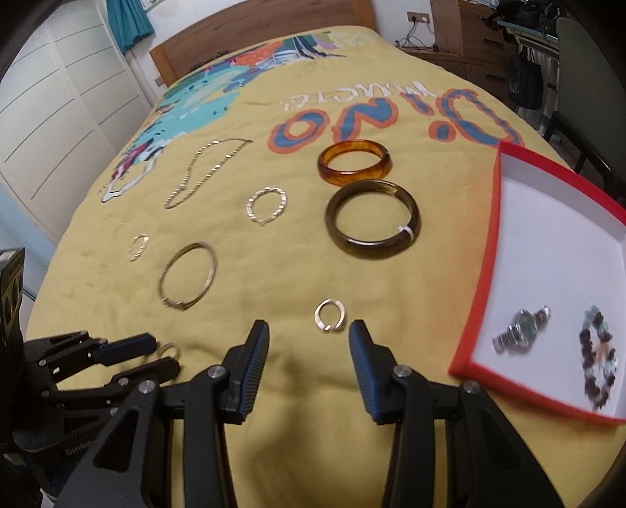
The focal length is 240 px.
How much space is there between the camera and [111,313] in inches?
8.02

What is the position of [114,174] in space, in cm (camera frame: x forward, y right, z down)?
(52.9, -61.1, -27.8)

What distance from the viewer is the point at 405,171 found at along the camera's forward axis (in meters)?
0.203

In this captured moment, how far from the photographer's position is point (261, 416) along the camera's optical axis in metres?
0.125

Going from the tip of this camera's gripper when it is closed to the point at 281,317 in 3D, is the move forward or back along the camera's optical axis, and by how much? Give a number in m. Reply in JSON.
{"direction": "forward", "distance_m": 0.026}

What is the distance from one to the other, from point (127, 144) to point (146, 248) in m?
0.954

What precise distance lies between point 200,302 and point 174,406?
0.412ft

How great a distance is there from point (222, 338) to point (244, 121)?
378 mm

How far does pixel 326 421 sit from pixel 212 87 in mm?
1174

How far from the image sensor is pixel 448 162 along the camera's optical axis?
7.64 inches

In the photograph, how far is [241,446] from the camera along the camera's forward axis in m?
0.112

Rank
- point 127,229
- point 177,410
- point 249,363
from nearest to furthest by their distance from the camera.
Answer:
point 177,410 → point 249,363 → point 127,229

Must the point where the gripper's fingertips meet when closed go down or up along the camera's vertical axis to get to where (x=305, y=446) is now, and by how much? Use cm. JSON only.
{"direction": "down", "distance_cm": 6.8}

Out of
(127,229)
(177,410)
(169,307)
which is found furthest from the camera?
(127,229)

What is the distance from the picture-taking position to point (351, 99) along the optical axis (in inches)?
12.66

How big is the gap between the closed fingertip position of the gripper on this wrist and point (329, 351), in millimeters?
21

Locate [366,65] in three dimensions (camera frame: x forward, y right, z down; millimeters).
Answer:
(491, 160, -557)

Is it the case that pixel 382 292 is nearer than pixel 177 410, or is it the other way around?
pixel 177 410

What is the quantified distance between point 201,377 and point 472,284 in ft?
0.534

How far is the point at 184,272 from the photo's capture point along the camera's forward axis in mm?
199

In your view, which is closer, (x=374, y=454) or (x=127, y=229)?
(x=374, y=454)

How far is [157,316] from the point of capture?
182mm

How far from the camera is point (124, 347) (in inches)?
5.41

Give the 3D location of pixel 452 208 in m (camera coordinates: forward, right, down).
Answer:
(0.168, 0.117, -0.045)

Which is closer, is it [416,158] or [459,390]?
[459,390]

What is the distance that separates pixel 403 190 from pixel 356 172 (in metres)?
0.047

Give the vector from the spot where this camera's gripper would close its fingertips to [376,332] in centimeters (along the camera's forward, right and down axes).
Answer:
(0.8, 3.9, 0.5)
